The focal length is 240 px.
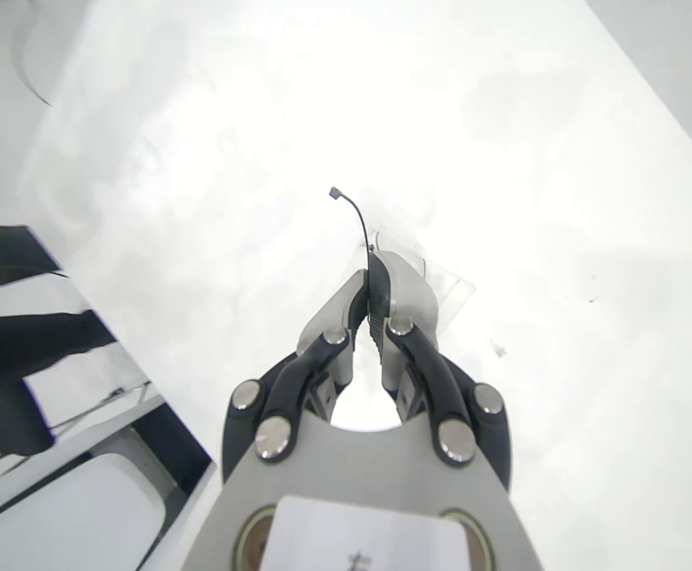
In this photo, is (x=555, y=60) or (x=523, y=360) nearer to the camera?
(x=555, y=60)

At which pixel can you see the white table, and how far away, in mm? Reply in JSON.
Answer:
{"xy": [486, 135], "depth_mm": 186}

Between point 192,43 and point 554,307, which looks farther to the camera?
point 192,43

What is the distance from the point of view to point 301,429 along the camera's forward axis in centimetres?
6.1

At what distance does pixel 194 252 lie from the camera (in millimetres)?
274

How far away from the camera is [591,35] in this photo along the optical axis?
161 mm

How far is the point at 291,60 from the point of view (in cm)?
21.0

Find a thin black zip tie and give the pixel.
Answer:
(360, 217)

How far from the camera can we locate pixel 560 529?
231 millimetres

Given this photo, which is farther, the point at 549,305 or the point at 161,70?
the point at 161,70

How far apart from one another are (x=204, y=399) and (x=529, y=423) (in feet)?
1.237

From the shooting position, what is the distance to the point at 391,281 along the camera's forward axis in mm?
104

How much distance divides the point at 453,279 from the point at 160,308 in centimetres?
35.0

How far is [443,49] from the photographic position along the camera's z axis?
0.183 m

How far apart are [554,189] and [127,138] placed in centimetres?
42.4

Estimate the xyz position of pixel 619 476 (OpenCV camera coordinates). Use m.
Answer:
(0.220, 0.182, 0.208)

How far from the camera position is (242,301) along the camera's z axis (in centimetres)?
27.3

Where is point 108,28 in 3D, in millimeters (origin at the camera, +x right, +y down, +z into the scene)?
(-269, -248, 247)

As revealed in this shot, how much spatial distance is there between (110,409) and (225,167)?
2045 millimetres
